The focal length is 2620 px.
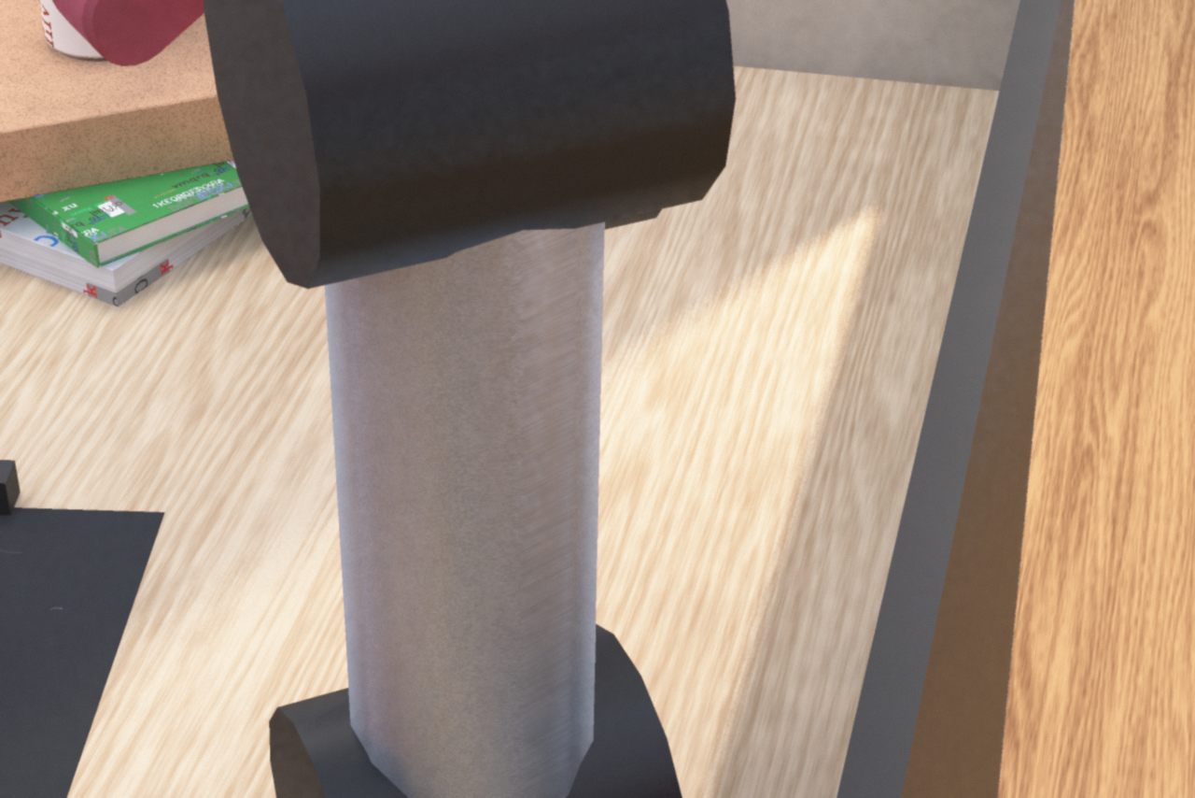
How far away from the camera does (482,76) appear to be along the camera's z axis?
0.64 metres

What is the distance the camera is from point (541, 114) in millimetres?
653

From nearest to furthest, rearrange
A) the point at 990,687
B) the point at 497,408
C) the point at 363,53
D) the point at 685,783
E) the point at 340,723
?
the point at 363,53, the point at 497,408, the point at 340,723, the point at 685,783, the point at 990,687

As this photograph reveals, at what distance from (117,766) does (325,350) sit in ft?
1.00

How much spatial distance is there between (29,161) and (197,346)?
137 mm

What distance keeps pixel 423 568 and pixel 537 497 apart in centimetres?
4.1

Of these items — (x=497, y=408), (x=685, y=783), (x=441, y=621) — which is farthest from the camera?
(x=685, y=783)

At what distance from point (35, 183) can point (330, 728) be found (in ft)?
1.91

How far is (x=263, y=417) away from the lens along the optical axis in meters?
1.24

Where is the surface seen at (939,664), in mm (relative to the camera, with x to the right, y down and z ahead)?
(124, 97, 952)

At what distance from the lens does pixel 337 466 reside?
0.77 metres

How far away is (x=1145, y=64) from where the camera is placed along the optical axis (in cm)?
316.4

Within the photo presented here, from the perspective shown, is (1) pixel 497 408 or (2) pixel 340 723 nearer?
(1) pixel 497 408

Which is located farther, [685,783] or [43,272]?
[43,272]

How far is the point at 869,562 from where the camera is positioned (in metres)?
1.14

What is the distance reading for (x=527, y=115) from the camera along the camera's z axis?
65.2 centimetres

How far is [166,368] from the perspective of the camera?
1.28 metres

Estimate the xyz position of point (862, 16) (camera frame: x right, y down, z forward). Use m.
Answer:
(0.151, -0.218, 1.496)

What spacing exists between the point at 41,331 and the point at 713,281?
339mm

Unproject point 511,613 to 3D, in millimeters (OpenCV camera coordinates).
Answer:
(-25, 63, 771)

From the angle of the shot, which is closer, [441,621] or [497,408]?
[497,408]

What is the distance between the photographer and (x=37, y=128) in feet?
4.34

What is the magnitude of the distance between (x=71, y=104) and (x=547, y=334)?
2.265ft
